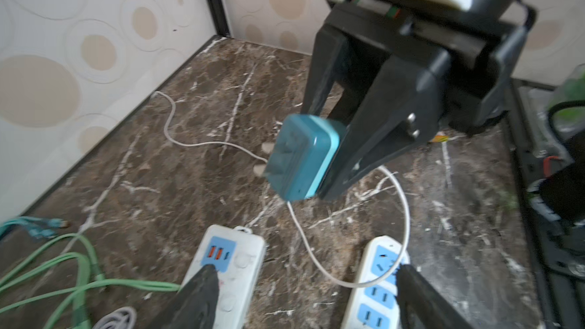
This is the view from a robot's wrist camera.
**Question:** Adding atmospheric haze in post, where far objects fade toward gray, which of the white power strip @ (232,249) or the teal plug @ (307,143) would keep more of its original color?
**Answer:** The teal plug.

**Question:** If an editor dragged the two together until they overlapped, respecting occlusion by depth, which of the teal plug or the white power strip would stay fully visible?
**Answer:** The teal plug.

**Question:** Would shifting the gripper slightly rightward, as seen by the camera, bring it nearer to the white power strip?
**Answer:** No.

